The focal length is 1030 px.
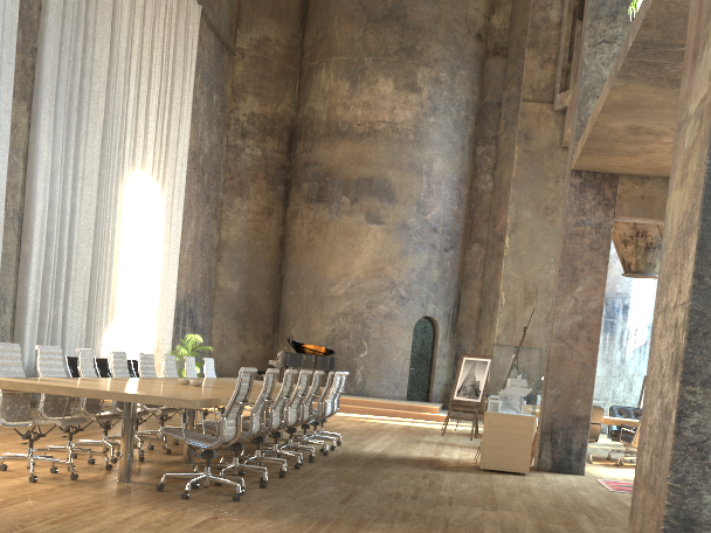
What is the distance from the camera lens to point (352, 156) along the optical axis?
27.5m

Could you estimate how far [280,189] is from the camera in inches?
1143

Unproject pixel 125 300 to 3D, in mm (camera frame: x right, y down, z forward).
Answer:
(-4426, 687, 20197)

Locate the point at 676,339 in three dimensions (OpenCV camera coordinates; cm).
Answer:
(180, 40, 573)

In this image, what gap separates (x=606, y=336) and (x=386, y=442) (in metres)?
12.4

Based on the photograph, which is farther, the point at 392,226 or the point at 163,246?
the point at 392,226

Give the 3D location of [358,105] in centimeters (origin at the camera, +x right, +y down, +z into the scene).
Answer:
(9, -404, 2760)

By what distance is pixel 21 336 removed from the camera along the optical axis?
52.3 ft

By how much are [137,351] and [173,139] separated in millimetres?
4750

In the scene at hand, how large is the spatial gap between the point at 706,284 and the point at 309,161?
23151 mm

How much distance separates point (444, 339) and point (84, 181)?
492 inches

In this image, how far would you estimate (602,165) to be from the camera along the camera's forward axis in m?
12.9

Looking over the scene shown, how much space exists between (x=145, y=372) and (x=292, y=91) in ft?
61.9

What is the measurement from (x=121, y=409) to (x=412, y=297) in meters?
17.2

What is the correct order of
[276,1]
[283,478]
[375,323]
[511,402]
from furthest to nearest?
1. [276,1]
2. [375,323]
3. [511,402]
4. [283,478]

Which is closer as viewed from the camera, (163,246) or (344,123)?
(163,246)

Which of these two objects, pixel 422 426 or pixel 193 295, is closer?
pixel 422 426

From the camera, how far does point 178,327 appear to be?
2456 centimetres

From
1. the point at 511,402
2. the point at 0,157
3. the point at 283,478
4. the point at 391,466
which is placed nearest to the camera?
the point at 283,478

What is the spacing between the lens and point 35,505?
6.64 meters

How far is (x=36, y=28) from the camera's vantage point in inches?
648

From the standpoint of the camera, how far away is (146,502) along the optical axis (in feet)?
23.7

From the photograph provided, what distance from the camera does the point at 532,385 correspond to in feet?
168
